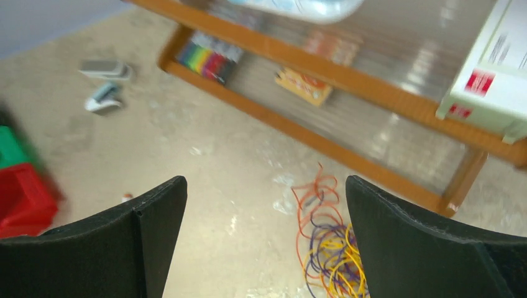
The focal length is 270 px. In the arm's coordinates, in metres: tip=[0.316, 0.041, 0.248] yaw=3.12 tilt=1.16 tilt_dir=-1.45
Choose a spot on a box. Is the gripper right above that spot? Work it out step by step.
Box: at (483, 102)
Spot straight below the gripper: (321, 204)
Offset right in the image ≈ 0.130 m
Offset up in the image ≈ 0.052 m
Image right, in the arm's axes = (cos(yaw), sin(yaw)) = (cos(3.12), sin(3.12)) = (-1.000, 0.022)
Image up, in the arm's axes = (-sin(yaw), cos(yaw)) = (-0.022, -1.000)
Move = offset right × image right + offset up × image up = 0.130 × (-1.000, 0.022) + 0.052 × (-0.022, -1.000) = (-0.131, -0.049) m
Goal = tip + move = (0.316, 0.041) + (-0.131, -0.049) = (0.185, -0.008) m
Distance to move = √((-0.131)² + (-0.049)²) = 0.140 m
Lined up (within 0.02 m)? 0.140 ≥ 0.02, so no
